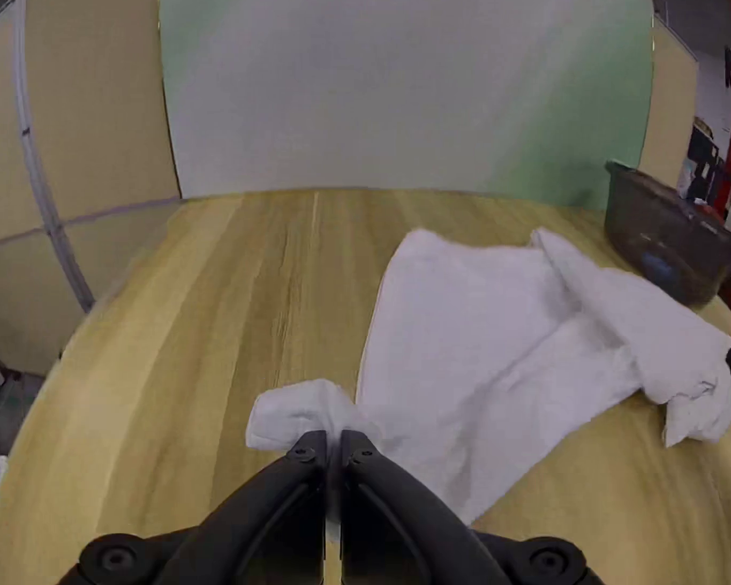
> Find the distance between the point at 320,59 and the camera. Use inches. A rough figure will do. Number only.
17
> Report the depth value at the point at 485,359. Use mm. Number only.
241
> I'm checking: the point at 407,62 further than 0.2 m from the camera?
yes
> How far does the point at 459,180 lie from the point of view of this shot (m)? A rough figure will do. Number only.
0.60
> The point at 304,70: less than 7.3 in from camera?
no
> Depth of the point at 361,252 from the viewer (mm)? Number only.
375
